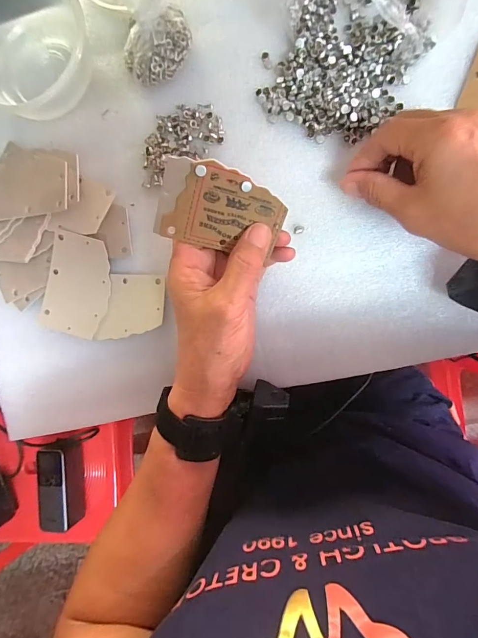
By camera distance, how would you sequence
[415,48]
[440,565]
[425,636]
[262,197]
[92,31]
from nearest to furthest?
1. [425,636]
2. [440,565]
3. [262,197]
4. [415,48]
5. [92,31]

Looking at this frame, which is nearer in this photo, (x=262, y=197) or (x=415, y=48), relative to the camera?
(x=262, y=197)

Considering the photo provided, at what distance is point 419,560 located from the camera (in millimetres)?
188

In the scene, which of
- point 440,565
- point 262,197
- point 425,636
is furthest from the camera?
point 262,197

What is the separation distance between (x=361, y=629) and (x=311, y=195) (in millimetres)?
272

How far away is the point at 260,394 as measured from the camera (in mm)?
281

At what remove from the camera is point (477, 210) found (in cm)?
19.6

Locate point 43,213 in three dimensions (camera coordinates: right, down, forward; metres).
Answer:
(-0.164, -0.090, 0.297)

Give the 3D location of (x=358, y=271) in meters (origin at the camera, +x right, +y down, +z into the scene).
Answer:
(0.096, -0.039, 0.284)

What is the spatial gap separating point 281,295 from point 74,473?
521mm

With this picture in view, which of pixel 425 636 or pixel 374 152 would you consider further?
pixel 374 152

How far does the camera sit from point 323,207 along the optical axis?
286 millimetres

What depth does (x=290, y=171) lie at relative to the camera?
290 millimetres

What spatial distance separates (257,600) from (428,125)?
0.912 feet

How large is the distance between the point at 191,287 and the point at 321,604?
0.187 metres

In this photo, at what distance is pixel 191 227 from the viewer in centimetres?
24.0

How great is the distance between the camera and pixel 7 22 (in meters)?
0.293

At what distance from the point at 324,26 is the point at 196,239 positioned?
7.98 inches

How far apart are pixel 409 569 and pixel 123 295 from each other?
267 millimetres

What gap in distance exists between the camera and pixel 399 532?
0.211 meters

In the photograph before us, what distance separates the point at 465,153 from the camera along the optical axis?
0.192m

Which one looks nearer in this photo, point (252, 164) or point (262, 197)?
point (262, 197)

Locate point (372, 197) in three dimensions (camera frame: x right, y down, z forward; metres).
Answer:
(0.093, -0.086, 0.245)
